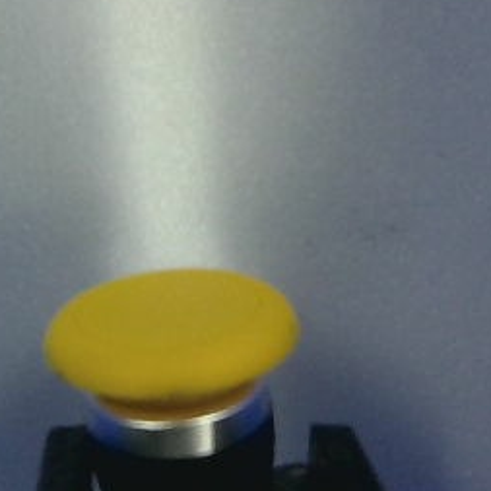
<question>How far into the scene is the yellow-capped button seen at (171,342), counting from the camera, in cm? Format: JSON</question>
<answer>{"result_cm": 14.4}</answer>
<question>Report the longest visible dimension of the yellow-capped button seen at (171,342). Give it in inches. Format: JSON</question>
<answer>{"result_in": 1.6}</answer>
